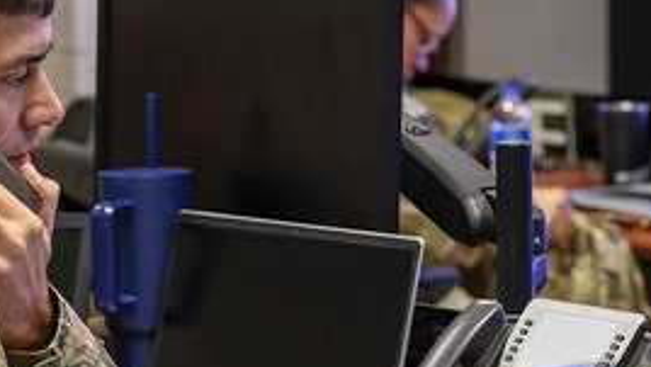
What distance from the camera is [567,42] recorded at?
7.15 m

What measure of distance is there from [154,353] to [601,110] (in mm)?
2608

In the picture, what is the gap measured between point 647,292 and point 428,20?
0.77 metres

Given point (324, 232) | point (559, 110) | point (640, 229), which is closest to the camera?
point (324, 232)

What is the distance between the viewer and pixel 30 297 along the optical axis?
197cm

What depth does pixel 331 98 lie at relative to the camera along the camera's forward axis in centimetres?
259

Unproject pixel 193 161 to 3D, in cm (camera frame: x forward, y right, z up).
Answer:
(277, -17, 3)

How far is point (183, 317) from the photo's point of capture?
103 inches

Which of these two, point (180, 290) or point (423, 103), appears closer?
point (180, 290)

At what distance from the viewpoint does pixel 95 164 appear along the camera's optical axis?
2865 mm

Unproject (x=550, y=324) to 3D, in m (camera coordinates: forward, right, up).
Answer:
(2.33, 0.24, -0.15)

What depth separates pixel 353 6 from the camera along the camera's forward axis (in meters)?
2.56

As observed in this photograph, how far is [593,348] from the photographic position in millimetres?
2272

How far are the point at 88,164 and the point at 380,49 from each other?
1.97 metres

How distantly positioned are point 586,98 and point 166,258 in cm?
298

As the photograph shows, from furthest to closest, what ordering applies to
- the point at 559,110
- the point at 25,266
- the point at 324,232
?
1. the point at 559,110
2. the point at 324,232
3. the point at 25,266

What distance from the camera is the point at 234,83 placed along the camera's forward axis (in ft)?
8.90

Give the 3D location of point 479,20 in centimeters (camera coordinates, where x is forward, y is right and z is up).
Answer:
(716, 51, 54)

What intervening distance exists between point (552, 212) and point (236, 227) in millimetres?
1792

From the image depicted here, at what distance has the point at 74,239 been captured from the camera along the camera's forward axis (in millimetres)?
2752

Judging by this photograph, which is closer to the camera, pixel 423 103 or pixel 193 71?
pixel 193 71

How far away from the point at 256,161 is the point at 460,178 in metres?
0.28

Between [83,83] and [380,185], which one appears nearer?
[380,185]
